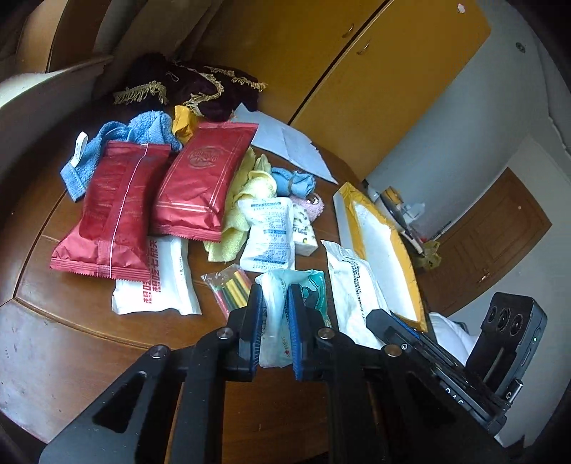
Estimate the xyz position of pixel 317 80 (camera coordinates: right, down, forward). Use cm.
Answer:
(13.9, -49.4, 57.4)

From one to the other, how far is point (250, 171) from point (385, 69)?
2.184 ft

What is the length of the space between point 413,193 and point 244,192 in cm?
206.4

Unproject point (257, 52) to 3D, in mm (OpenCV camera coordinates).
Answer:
(-51, -540, 488)

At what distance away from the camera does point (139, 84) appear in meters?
0.267

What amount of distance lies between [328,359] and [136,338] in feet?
0.433

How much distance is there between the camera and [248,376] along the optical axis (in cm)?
6.5

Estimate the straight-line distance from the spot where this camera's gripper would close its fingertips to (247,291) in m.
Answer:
0.069

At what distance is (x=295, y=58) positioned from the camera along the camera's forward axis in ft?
1.686

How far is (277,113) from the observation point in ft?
2.154

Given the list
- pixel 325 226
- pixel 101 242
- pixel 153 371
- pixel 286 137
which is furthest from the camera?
pixel 286 137

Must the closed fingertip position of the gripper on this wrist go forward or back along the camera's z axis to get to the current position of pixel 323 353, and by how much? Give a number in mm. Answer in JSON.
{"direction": "back", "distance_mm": 60}

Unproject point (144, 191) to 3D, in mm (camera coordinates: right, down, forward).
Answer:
(-110, -36, 162)

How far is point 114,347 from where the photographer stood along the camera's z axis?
107mm

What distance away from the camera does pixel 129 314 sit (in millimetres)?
129

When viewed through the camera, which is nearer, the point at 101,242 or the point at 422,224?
the point at 101,242

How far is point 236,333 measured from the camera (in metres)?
0.078

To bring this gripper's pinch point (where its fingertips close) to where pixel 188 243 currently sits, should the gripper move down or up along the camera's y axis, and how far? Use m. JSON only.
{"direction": "up", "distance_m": 0.026}

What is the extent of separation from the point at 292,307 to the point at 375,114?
82.5 cm

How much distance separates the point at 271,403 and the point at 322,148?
76.4cm

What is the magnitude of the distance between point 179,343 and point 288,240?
15.4 cm

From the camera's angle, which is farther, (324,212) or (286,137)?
(286,137)

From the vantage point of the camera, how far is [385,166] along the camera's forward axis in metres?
1.537

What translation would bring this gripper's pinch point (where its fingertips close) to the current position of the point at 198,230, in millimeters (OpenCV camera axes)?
(-62, -38, 44)

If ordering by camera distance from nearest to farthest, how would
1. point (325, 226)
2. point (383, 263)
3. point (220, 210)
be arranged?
point (220, 210) < point (325, 226) < point (383, 263)

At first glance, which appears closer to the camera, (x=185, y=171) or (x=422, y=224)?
(x=185, y=171)

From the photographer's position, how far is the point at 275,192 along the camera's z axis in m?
0.259
